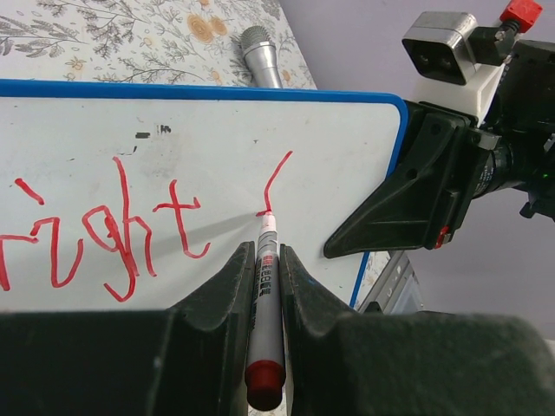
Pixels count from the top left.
So is the spot at pixel (421, 68) further from the camera than 190 millimetres, would you say?
Yes
distance from the spot at pixel (236, 37) to the spot at pixel (421, 68)? No need to be exact. Spell it out.
Three hundred thirty-two millimetres
Give me the direct distance from the spot at pixel (219, 92) to the spot at pixel (218, 153). No need to be exact. Spell it out.
Thirty-one millimetres
please estimate depth for the spot at pixel (502, 126)
No need to be exact. Spell it out.
Two hundred sixty-six millimetres
Find which of the spot at pixel (218, 153) and the spot at pixel (24, 107) lies farther from the camera.
The spot at pixel (218, 153)
Can you tell me whether the spot at pixel (219, 92) or the spot at pixel (504, 108) is closer to the camera?
The spot at pixel (219, 92)
